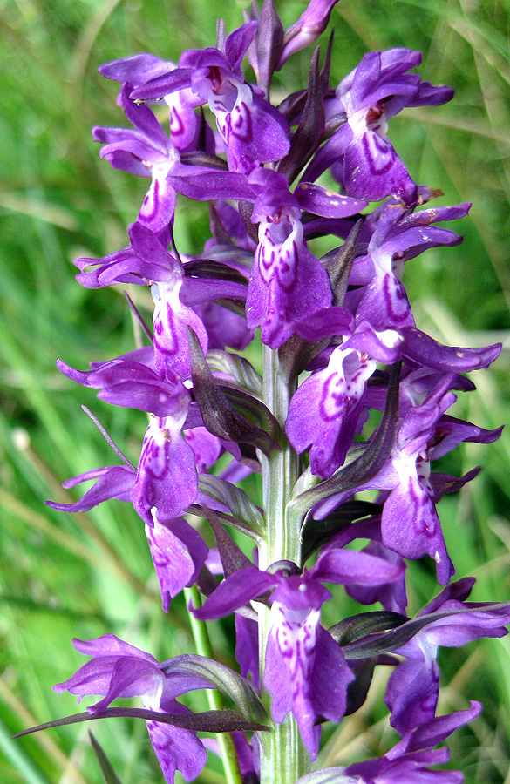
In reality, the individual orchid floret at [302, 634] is 0.02 m wide.
